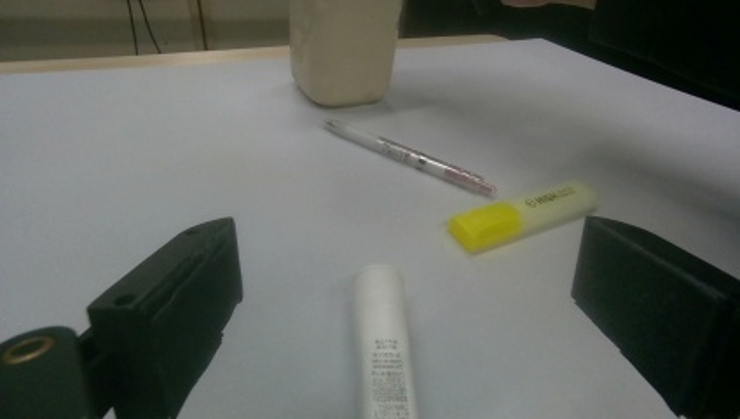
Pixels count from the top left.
### How much distance lies between the pen seen at (404,154) and the white tube seen at (390,397), point to point? Tell me briefly.
~18.9 centimetres

### From this vantage point, how far off is the pen seen at (404,154)? Tell me briefly.
28.6 centimetres, roughly.

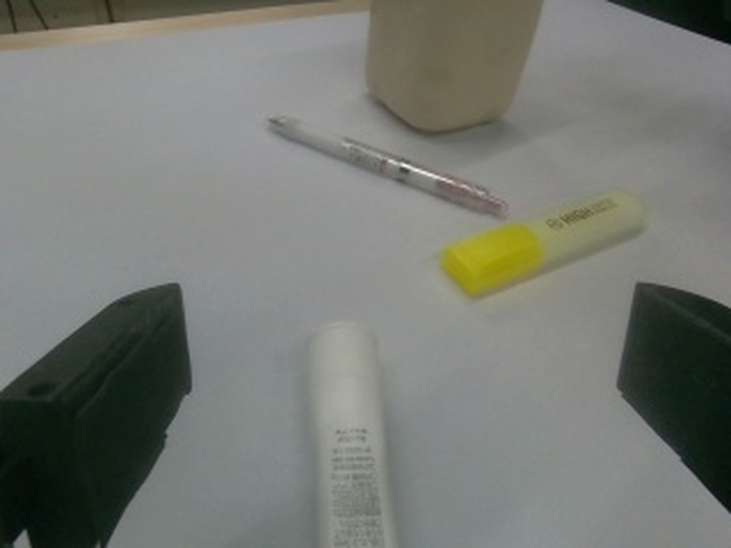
### How much distance lies between the yellow highlighter seen at (496,256) and the white tube seen at (355,519), point to point? Tell me briefly.
~12.8 centimetres

### From this vantage point, how far off is the yellow highlighter? Tell me briefly.
21.3 centimetres, roughly.

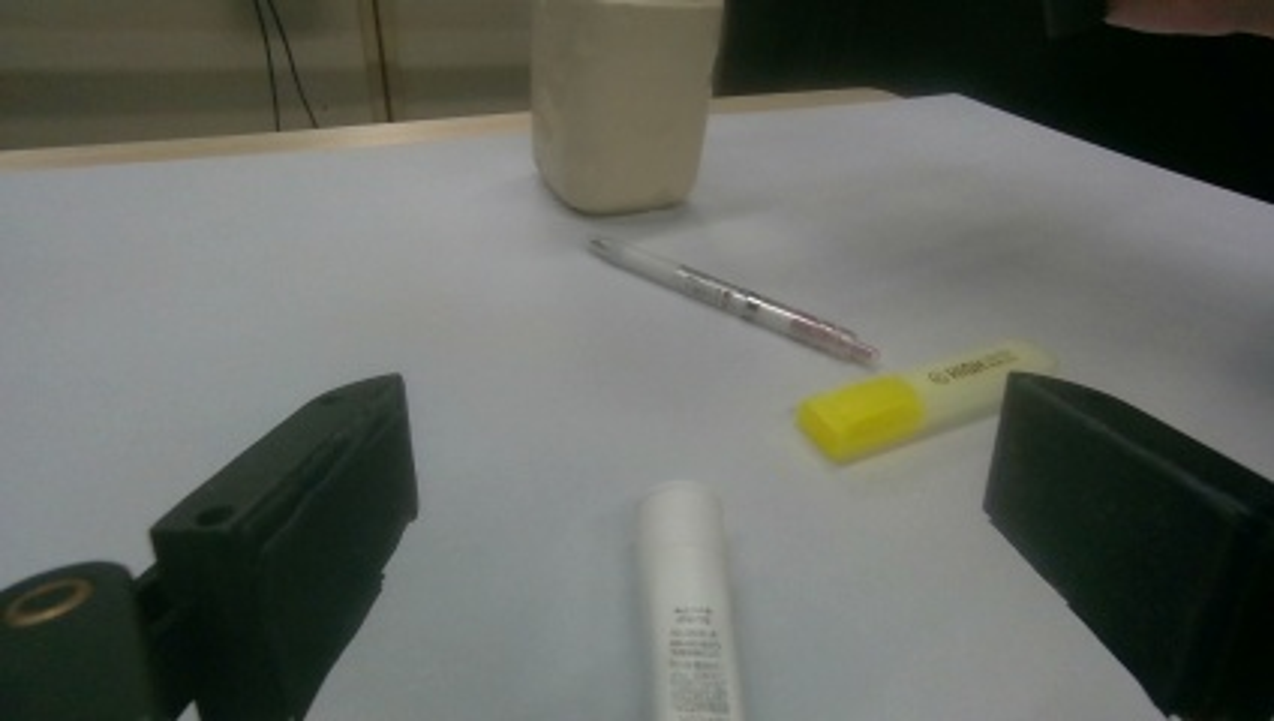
### How much distance lies between the yellow highlighter seen at (863,416) and the white tube seen at (677,515), point to point? Tell me briefly.
~9.1 centimetres

### From this vantage point, how far off is the white tube seen at (677,515)? Tell me briefly.
17.0 centimetres, roughly.

